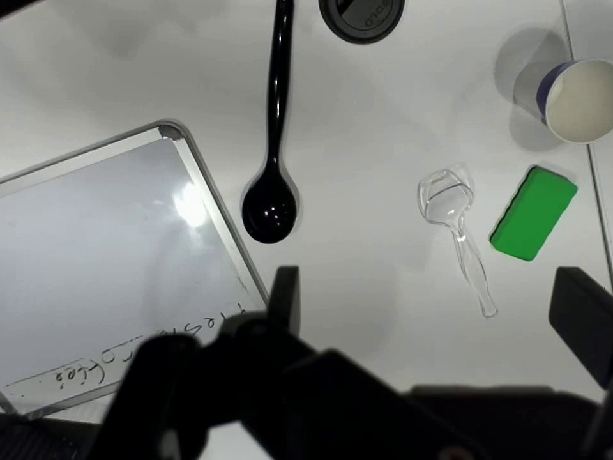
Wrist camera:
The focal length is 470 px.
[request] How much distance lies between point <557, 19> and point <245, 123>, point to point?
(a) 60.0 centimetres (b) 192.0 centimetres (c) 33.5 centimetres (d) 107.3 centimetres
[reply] c
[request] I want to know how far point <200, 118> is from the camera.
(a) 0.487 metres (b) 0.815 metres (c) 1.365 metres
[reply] a
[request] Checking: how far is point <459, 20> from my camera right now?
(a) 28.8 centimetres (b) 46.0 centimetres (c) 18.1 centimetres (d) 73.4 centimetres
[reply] b
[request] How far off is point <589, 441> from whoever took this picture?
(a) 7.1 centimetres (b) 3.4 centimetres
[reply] a
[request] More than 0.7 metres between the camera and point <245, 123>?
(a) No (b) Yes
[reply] a
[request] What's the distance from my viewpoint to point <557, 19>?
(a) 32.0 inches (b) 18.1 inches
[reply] b
